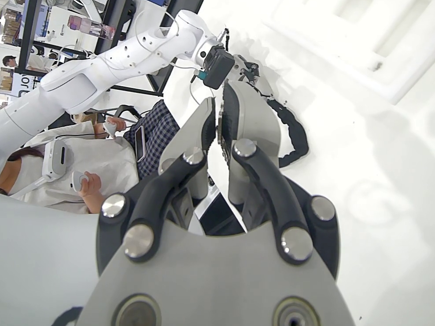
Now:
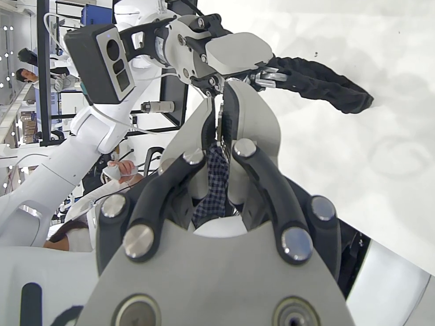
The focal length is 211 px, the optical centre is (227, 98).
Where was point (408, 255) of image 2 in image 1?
hidden
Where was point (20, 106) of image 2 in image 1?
[7, 2]
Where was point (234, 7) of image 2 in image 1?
[238, 16]
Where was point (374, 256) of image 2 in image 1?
hidden
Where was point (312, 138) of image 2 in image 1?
hidden
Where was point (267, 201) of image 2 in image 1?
on the gripper
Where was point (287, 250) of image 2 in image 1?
on the gripper
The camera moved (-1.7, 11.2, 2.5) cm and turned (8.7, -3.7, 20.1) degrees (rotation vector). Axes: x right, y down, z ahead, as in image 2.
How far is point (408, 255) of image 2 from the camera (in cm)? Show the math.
Match in image 1: hidden, so can't triangulate
Estimated depth ≈ 29.9 cm
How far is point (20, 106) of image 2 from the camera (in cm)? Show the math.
Match in image 1: (7, 2)
Lens distortion: too large to triangulate
Estimated depth ≈ 464.9 cm
